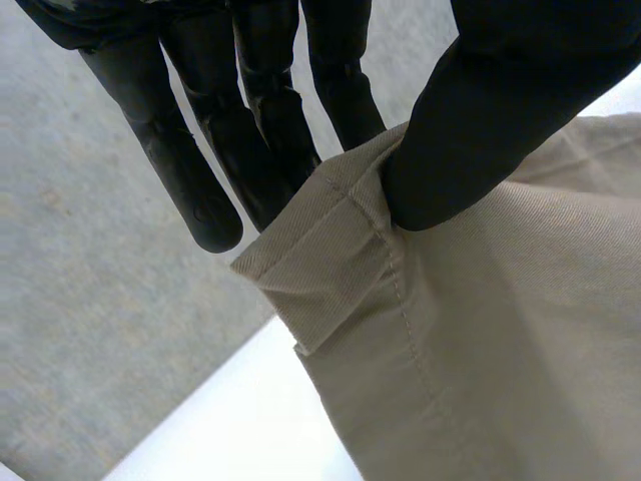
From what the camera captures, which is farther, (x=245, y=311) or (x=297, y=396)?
(x=245, y=311)

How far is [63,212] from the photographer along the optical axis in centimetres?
63.8

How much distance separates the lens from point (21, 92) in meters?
0.611

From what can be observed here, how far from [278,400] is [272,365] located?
8.1 centimetres

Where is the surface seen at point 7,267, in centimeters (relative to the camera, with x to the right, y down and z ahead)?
(-49.2, 3.6, 61.1)

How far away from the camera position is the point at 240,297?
75.3 centimetres

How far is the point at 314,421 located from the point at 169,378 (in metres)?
0.328

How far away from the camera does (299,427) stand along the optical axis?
518mm

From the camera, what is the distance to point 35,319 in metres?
0.626

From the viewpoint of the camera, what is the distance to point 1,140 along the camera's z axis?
23.74 inches

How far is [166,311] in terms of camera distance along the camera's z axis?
27.64 inches

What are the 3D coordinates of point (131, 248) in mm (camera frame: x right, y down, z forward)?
(-329, 7, 678)

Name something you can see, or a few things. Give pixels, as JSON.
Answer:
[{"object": "shorts", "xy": [481, 342]}]

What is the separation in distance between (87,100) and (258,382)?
54.4 cm

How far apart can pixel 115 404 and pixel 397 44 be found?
3.008ft

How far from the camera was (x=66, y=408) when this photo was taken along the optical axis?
645mm
